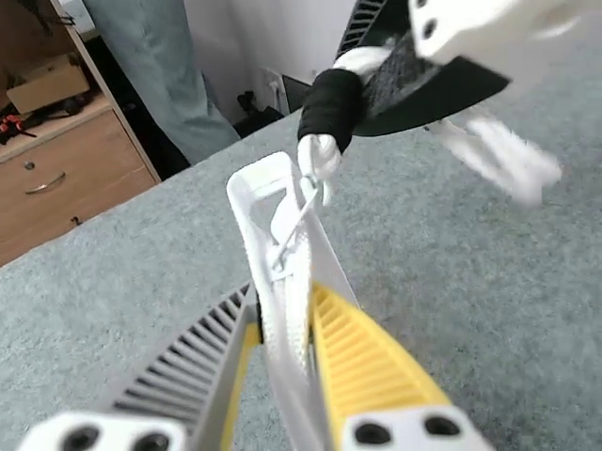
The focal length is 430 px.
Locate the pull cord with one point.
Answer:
[329,103]

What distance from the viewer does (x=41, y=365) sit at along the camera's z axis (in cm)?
40.4

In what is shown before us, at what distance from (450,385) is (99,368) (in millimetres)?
297

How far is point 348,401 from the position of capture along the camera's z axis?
0.089 m

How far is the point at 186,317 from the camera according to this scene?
1.336ft

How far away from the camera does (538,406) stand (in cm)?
28.1

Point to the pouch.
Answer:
[268,188]

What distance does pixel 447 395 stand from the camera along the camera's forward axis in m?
0.299

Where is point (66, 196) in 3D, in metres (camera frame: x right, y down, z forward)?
(-0.620, -0.066, 1.181)

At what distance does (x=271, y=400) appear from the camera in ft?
1.072

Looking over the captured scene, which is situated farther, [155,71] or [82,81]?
[82,81]

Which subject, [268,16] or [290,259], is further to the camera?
[268,16]

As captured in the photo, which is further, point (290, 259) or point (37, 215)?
point (37, 215)

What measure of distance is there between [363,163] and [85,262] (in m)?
0.356

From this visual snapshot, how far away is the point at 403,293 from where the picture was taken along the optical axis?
14.62 inches

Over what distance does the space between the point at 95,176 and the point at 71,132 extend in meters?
0.133

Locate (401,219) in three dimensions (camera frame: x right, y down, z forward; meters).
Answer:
(0.113, -0.001, 0.439)

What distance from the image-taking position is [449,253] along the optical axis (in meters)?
0.392
